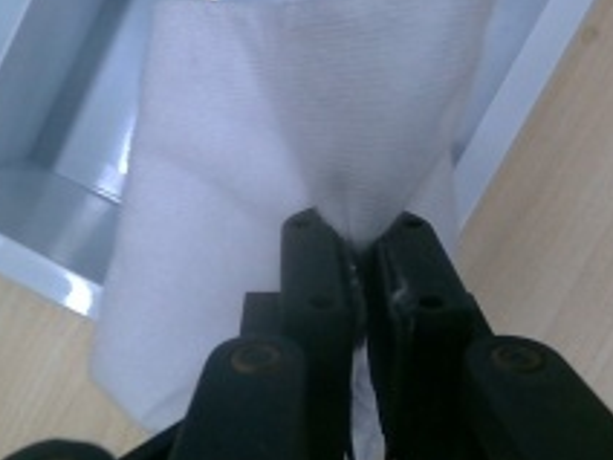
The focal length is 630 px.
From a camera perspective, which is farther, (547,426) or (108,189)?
(108,189)

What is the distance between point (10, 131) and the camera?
19.4 cm

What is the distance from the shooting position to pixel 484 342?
7.4cm

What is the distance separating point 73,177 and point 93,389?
8.1 centimetres

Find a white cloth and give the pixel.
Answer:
(287, 148)

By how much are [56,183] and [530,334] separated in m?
0.18

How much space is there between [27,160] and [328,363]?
0.18m

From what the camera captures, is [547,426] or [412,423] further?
[412,423]

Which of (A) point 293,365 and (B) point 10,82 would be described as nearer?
(A) point 293,365

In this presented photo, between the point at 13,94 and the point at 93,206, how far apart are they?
45 mm

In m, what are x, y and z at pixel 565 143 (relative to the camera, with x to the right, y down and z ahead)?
(0.096, -0.032, 0.234)

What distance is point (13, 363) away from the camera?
234 millimetres

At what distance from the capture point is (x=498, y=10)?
0.605 ft

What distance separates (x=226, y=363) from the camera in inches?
2.78

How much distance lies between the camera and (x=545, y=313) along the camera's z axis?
0.24 metres

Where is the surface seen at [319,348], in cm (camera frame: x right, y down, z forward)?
(0.2, 1.5, 7.9)

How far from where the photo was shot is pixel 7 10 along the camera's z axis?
0.700 ft

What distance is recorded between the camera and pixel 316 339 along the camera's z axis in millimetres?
79
